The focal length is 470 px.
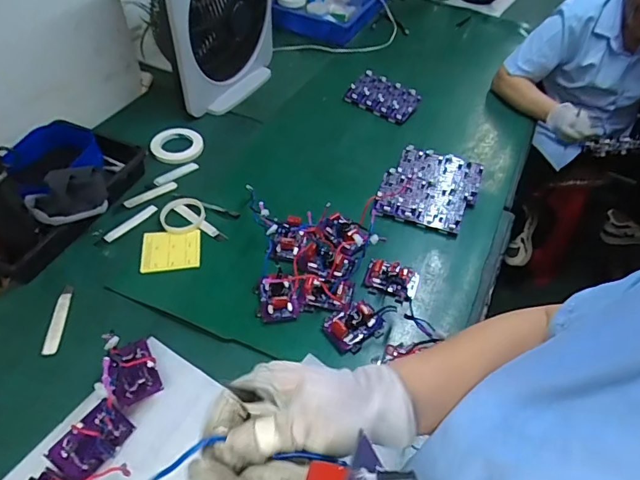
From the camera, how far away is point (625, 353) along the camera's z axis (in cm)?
25.5

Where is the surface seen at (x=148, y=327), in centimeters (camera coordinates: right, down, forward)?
(-29.6, 15.2, 82.0)

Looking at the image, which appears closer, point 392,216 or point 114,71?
point 392,216

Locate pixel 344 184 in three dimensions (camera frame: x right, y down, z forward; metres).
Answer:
(0.061, -0.139, 1.174)

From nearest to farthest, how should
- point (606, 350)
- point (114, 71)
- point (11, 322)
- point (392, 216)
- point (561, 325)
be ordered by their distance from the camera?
point (606, 350)
point (561, 325)
point (11, 322)
point (392, 216)
point (114, 71)

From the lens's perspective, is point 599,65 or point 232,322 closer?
point 232,322

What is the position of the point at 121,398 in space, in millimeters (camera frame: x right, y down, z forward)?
(-293, 234, 700)

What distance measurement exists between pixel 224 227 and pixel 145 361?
1.087 feet

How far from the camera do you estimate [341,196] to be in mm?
1173

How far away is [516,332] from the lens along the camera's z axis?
1.269 ft

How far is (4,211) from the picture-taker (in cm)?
80.6

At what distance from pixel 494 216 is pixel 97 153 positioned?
2.923 feet

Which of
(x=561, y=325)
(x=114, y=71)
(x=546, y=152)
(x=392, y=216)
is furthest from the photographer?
(x=546, y=152)

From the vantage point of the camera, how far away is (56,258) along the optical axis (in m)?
0.902

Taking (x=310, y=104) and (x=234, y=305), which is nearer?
(x=234, y=305)

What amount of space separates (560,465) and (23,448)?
2.434 ft

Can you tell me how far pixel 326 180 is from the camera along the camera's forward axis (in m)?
1.164

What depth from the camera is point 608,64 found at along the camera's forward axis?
1.262 metres

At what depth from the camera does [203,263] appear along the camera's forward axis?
0.910m

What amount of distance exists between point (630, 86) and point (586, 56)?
165 millimetres

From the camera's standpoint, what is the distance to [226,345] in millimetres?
794

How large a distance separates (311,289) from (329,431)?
581 millimetres

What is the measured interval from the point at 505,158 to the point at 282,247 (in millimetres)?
642
